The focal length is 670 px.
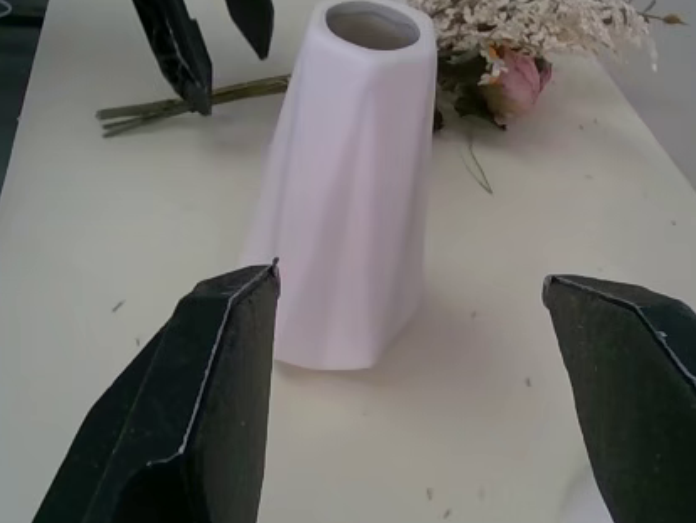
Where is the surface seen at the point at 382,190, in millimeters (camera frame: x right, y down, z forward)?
(12, -24, 225)

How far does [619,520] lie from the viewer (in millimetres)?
81

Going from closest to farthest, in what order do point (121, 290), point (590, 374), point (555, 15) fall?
point (590, 374) < point (121, 290) < point (555, 15)

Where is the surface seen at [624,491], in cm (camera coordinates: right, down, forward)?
(3.3, 2.7, 7.9)

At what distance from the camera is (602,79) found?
0.491 metres

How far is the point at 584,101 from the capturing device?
468mm

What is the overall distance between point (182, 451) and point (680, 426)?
4.9cm

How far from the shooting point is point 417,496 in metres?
0.262

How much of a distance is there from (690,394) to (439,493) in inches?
8.39

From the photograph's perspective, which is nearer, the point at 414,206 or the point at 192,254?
the point at 414,206

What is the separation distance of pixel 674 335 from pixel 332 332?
19.9 centimetres

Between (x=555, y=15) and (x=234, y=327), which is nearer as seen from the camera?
(x=234, y=327)

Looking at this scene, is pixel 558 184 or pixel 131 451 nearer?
pixel 131 451

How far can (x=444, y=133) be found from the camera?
16.52 inches

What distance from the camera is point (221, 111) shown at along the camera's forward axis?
1.308 feet

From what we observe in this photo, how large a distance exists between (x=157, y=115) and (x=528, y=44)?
0.219 metres

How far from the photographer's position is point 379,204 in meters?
0.228

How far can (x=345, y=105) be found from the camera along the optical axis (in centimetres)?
20.4

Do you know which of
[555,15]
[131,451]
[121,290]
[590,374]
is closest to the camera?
[131,451]

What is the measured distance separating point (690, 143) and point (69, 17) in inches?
17.12

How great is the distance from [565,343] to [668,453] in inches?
1.14

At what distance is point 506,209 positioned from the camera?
381 mm

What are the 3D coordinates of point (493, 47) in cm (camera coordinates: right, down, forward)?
(8.4, -12.4, 37.7)
